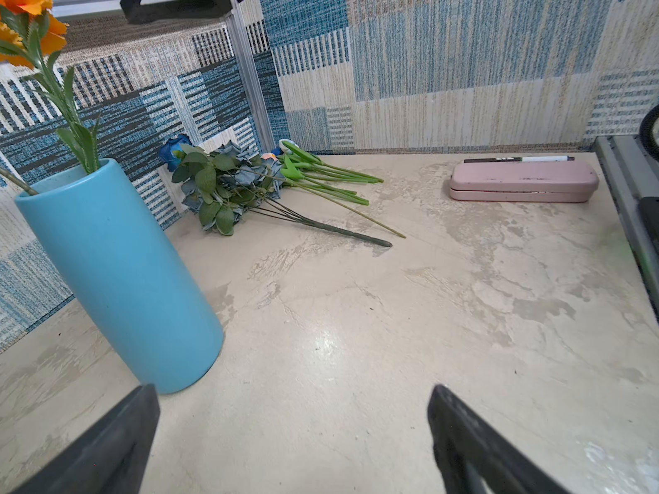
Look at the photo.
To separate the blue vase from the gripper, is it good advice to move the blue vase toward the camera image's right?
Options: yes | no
no
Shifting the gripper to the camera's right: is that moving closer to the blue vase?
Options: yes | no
no
